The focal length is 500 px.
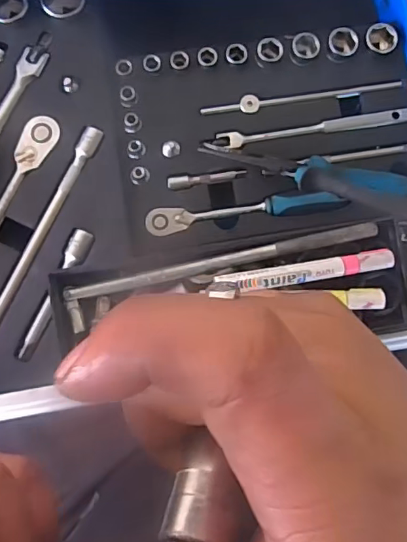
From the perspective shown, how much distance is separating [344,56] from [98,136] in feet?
0.804

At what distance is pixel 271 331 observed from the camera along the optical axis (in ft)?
0.314

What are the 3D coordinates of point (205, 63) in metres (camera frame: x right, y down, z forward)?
(0.002, -0.196, 0.461)

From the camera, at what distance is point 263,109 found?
0.465m

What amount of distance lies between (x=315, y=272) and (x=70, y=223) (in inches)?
8.67

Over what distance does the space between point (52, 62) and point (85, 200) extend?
0.138 meters

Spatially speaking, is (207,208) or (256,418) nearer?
(256,418)

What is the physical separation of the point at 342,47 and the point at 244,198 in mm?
176

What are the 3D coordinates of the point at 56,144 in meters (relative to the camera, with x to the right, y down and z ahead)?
(-0.135, -0.117, 0.453)

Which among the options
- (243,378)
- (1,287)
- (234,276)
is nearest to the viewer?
(243,378)

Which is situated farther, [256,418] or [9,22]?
[9,22]

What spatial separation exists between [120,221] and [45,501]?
313 mm

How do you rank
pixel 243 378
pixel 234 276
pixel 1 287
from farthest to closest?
pixel 1 287 > pixel 234 276 > pixel 243 378

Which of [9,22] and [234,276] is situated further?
[9,22]

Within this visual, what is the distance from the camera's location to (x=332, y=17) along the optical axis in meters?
0.469

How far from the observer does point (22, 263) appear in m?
0.445

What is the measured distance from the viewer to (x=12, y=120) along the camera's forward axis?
1.478 feet

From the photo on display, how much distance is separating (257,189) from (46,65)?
9.08 inches

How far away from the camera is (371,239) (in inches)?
15.61

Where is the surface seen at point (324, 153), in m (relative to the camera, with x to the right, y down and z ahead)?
(0.112, -0.110, 0.460)

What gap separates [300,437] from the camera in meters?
0.098

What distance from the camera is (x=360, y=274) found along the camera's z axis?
397 millimetres

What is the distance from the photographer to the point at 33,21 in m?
0.459
